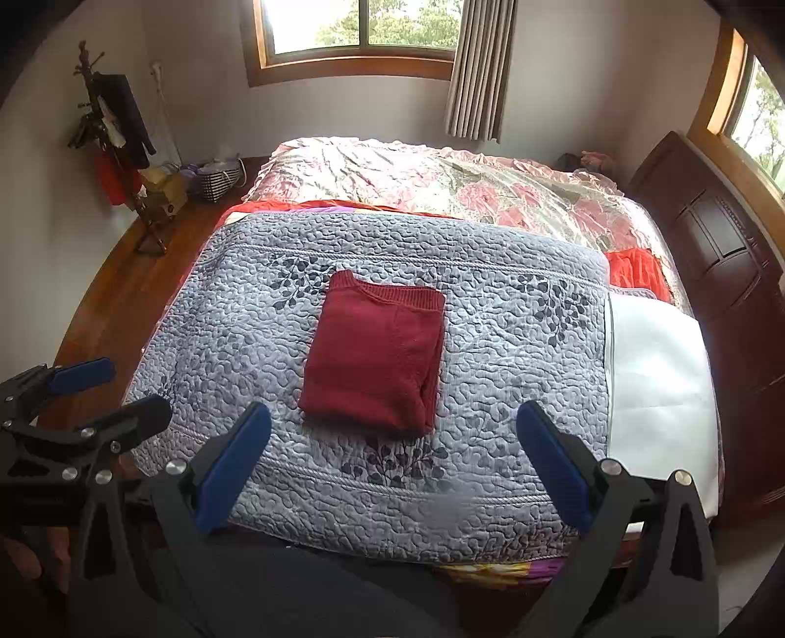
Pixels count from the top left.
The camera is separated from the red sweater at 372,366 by 20.7 inches.
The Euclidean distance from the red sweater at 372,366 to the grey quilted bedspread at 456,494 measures 10.8 inches.
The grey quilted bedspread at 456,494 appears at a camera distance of 17.8 inches.
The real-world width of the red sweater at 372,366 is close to 9.4 inches.
